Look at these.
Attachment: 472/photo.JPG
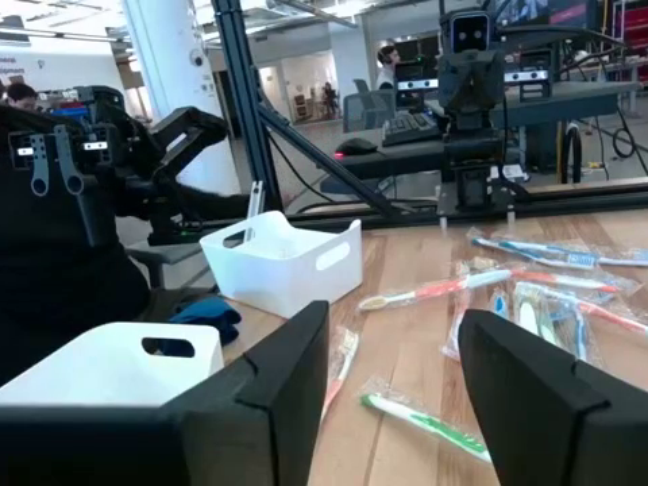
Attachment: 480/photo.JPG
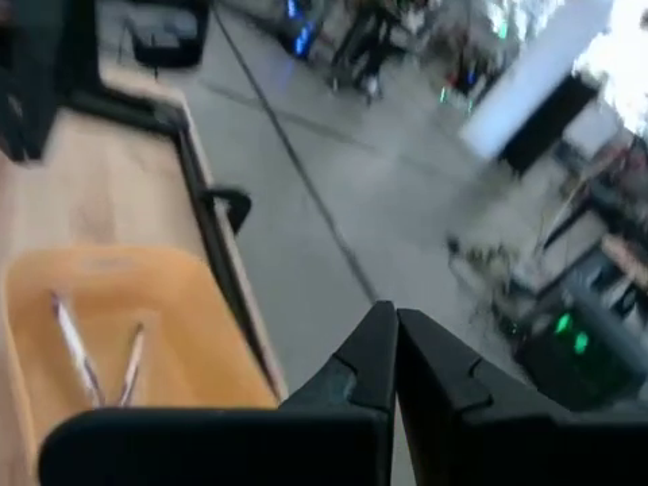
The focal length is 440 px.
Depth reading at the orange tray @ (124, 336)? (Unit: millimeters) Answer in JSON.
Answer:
{"answer_mm": 385}
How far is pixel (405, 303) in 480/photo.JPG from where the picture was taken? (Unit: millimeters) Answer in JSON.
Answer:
{"answer_mm": 2373}
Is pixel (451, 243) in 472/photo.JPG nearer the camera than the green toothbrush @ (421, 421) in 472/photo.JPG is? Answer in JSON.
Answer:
{"answer": false}
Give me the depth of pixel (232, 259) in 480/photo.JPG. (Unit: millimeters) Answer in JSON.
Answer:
{"answer_mm": 522}
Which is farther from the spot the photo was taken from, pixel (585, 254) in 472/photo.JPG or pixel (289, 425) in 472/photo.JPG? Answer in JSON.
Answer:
{"answer": "pixel (585, 254) in 472/photo.JPG"}
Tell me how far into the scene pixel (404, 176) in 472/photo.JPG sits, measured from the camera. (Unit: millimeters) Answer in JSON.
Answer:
{"answer_mm": 1134}
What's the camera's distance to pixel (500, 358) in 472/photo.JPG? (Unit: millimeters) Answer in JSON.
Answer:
{"answer_mm": 79}
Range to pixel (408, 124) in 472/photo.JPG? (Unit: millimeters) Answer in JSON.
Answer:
{"answer_mm": 1292}
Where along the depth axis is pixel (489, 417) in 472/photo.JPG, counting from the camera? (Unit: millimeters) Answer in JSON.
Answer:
{"answer_mm": 85}
